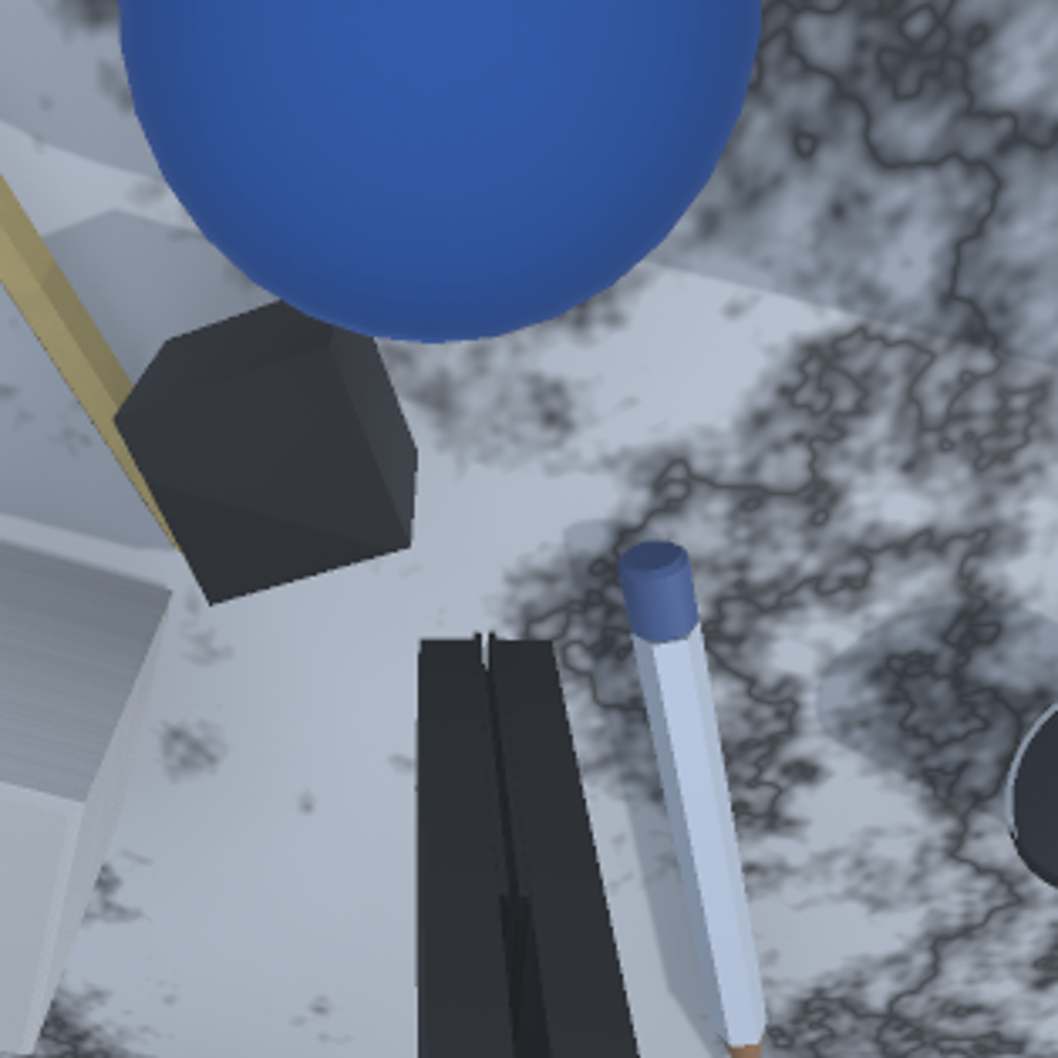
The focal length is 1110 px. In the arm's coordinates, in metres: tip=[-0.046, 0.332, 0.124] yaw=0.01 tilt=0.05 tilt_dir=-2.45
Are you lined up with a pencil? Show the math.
Pencil: at (695, 790)
Where the gripper would land: (475, 554)
Offset right in the picture: about 0.036 m
Offset up in the picture: about -0.035 m
Picture right, in the arm's axes = (cos(yaw), sin(yaw)) = (cos(0.01), sin(0.01)) = (1.000, 0.010)
Picture up, in the arm's axes = (-sin(yaw), cos(yaw)) = (-0.010, 1.000)
Move = offset right * picture right + offset up * picture up = 0.036 * (1.000, 0.010) + (-0.035) * (-0.010, 1.000) = (0.036, -0.035) m
Goal = tip + move = (-0.046, 0.332) + (0.036, -0.035) = (-0.010, 0.297) m
Length of the move = sqrt(0.036^2 + (-0.035)^2) = 0.050 m
Lined up (within 0.02 m)? 0.050 >= 0.02, so no
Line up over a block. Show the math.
Block: at (271, 449)
Where the gripper would land: (475, 554)
Offset right in the picture: about -0.026 m
Offset up in the picture: about 0.029 m
Picture right, in the arm's axes = (cos(yaw), sin(yaw)) = (cos(0.01), sin(0.01)) = (1.000, 0.010)
Picture up, in the arm's axes = (-sin(yaw), cos(yaw)) = (-0.010, 1.000)
Move = offset right * picture right + offset up * picture up = -0.026 * (1.000, 0.010) + 0.029 * (-0.010, 1.000) = (-0.026, 0.029) m
Goal = tip + move = (-0.046, 0.332) + (-0.026, 0.029) = (-0.072, 0.361) m
Length of the move = sqrt((-0.026)^2 + 0.029^2) = 0.039 m
Lined up already (within 0.02 m)? 0.039 >= 0.02, so no
